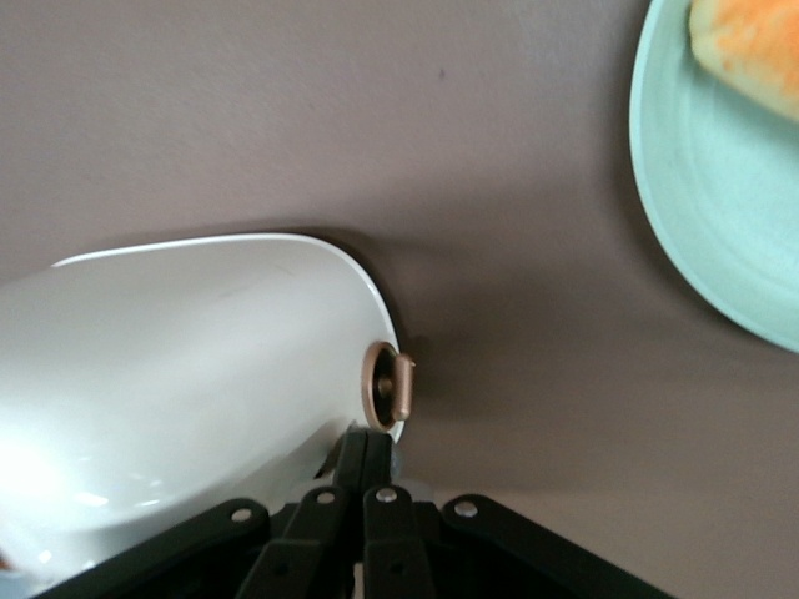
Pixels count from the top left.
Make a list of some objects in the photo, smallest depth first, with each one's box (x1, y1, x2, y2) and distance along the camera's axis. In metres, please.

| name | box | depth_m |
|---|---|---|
| white glossy container | [0, 235, 397, 592] | 0.125 |
| bread roll | [689, 0, 799, 121] | 0.145 |
| light green plate | [630, 0, 799, 352] | 0.179 |

